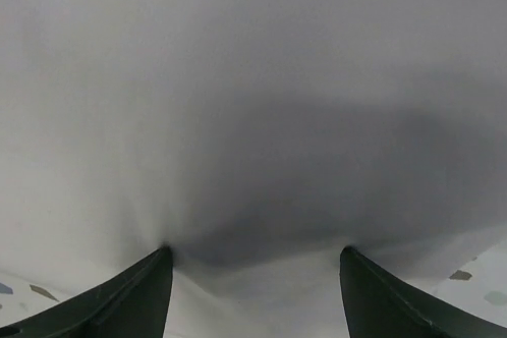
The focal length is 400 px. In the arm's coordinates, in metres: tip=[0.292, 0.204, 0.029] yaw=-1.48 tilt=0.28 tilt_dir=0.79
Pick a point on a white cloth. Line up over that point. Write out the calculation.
White cloth: at (256, 115)
Where the gripper would land: (254, 257)
Offset right in the image ≈ 0.001 m
Offset up in the image ≈ 0.056 m
Image right, in the arm's axes = (cos(yaw), sin(yaw)) = (cos(-1.48), sin(-1.48)) = (0.091, -0.996)
Image up, in the arm's axes = (-sin(yaw), cos(yaw)) = (0.996, 0.091)
Move = offset right · image right + offset up · image up = 0.001 · (0.091, -0.996) + 0.056 · (0.996, 0.091) = (0.056, 0.004) m
Target = tip + move = (0.292, 0.204) + (0.056, 0.004) = (0.348, 0.208) m
Length of the move = √(0.056² + 0.004²) = 0.056 m
Lined up to begin with (within 0.02 m)? 0.056 ≥ 0.02, so no
